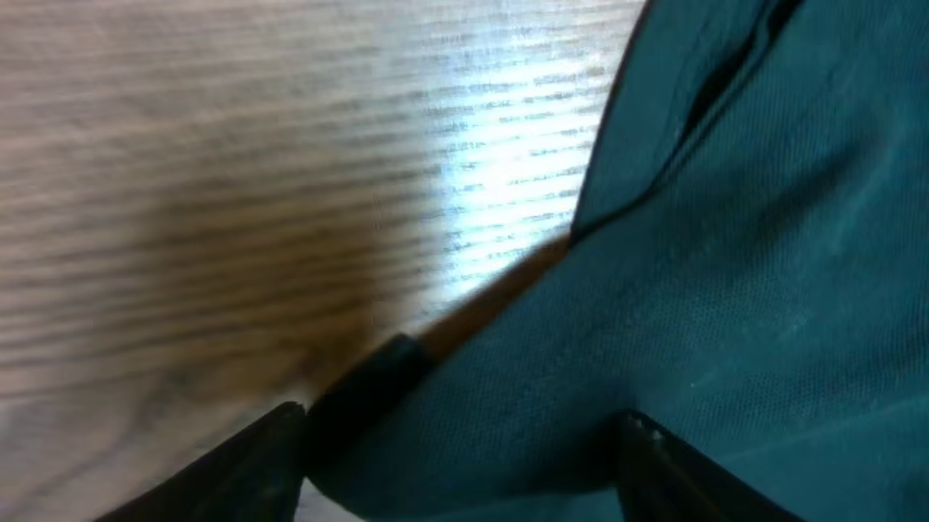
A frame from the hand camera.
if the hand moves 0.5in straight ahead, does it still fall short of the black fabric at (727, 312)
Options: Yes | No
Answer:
Yes
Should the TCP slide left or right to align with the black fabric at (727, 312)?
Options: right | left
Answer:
right
